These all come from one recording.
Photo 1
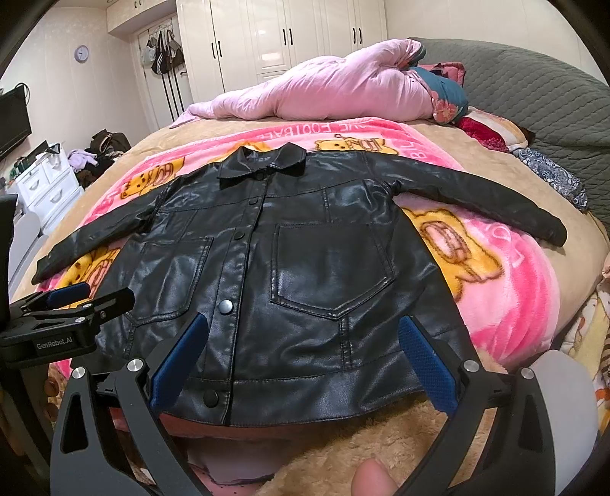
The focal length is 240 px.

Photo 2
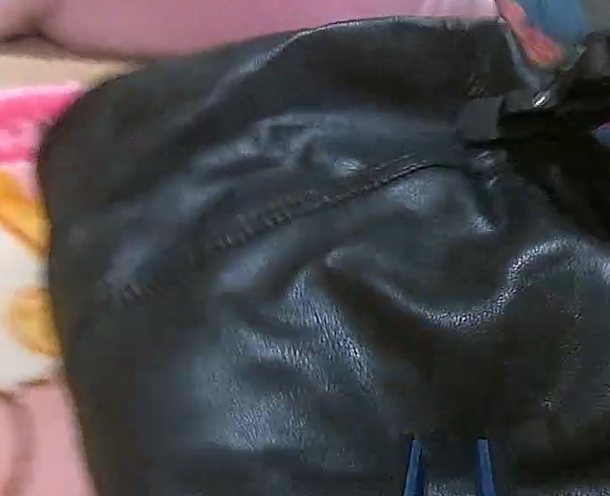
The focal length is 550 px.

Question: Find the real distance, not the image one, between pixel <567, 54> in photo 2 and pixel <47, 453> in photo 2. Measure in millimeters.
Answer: 1009

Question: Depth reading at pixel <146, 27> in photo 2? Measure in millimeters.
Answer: 660

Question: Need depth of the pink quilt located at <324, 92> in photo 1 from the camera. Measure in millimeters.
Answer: 753

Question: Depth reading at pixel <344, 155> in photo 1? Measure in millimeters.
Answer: 478

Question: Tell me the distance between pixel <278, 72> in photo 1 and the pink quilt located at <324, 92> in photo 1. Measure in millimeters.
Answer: 1976

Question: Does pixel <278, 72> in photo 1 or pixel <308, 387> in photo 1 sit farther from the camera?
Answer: pixel <278, 72> in photo 1

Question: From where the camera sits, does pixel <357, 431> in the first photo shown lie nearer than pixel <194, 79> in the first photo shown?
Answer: Yes.

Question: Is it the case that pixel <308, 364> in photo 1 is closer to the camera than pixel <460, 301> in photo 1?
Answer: Yes.

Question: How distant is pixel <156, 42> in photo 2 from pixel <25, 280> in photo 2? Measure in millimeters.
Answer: 476

